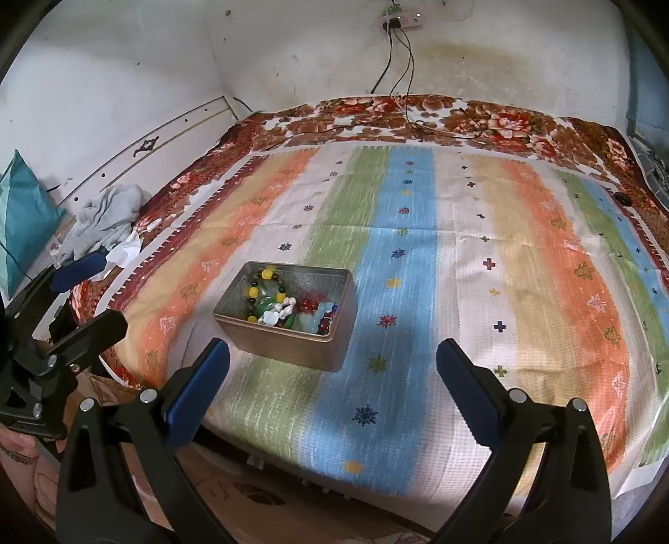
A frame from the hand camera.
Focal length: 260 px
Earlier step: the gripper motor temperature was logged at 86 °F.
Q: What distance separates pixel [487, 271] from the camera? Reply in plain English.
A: The camera is 32.8 cm from pixel [487, 271].
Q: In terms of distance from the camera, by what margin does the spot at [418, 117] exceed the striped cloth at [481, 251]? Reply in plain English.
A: About 47.5 cm.
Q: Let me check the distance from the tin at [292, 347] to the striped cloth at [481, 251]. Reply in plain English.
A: Around 31.1 cm, point to point.
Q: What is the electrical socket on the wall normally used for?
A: It is used to supply power to plugged-in electrical devices.
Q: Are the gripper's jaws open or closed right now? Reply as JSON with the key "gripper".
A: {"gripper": "open"}
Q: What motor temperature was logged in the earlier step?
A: 86 °F
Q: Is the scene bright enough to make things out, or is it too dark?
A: Bright enough
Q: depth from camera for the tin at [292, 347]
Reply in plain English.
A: Roughly 25.0 cm.
